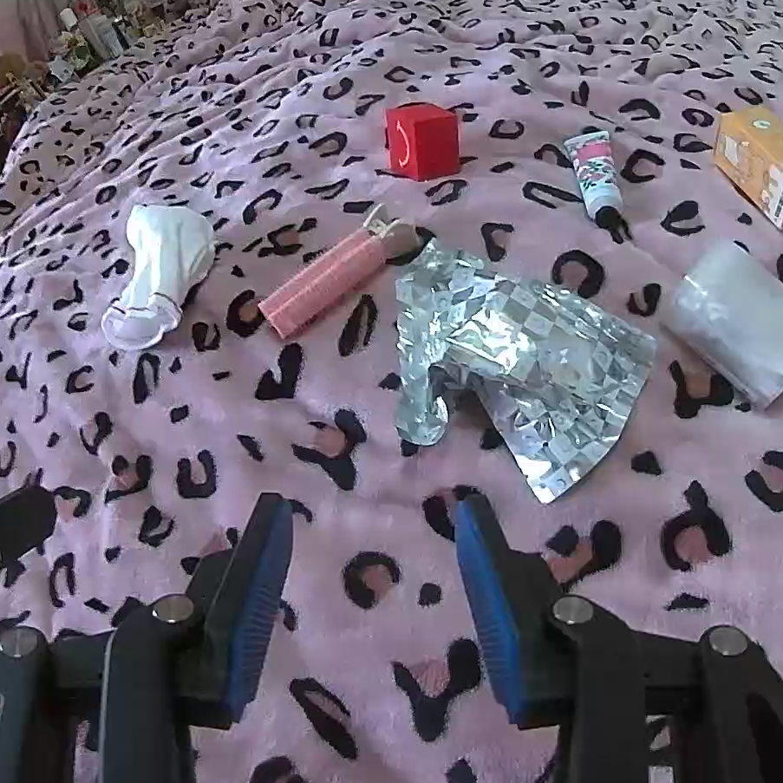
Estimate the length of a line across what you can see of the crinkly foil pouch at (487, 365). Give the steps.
True span ≈ 12.3 cm
Edges: (396, 323), (623, 429)
Span in the image = √((623 - 396)² + (429 - 323)²) = 251 px
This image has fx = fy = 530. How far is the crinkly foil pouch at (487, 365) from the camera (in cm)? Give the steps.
Distance from the camera = focal length × true span / span in the image = 530 × 12.3 / 251 = 26.0 cm
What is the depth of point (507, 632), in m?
0.073
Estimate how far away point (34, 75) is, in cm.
123.3
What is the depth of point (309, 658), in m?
0.215
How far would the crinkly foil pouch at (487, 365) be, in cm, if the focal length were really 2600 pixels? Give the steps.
Distance from the camera = focal length × true span / span in the image = 2600 × 12.3 / 251 = 127.4 cm
